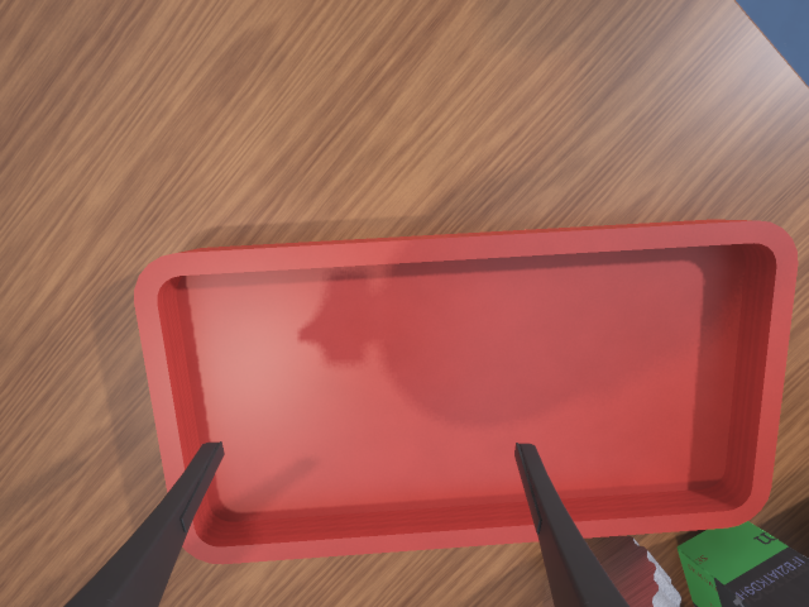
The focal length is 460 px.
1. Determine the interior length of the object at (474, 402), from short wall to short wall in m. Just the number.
0.21
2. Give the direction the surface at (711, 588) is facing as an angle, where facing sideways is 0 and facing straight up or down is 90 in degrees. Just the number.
11
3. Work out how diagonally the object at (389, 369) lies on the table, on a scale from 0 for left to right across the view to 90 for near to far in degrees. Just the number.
3
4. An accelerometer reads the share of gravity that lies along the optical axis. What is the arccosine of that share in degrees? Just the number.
12
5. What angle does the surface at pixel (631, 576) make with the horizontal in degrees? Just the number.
90
